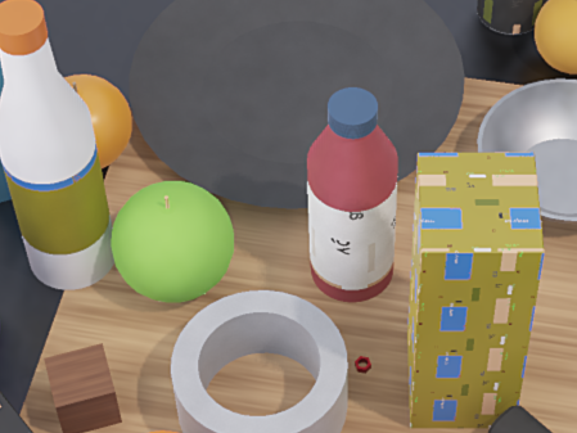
What is the direct line distance between the block located at (x=82, y=389) and pixel (x=31, y=222)? (in cm)
11.7 cm
What is the direct line distance between pixel (x=80, y=392) and the bottle located at (x=49, y=156)? (in cm)
14.7 cm
What is the direct line distance between pixel (x=148, y=82) and pixel (x=363, y=147)? (in cm)
26.5 cm
What is the direct line distance between pixel (x=468, y=158) and pixel (x=494, y=217)? (in cm)
4.4 cm
Distance of pixel (x=363, y=147) from the lens? (in cm)
94.7 cm
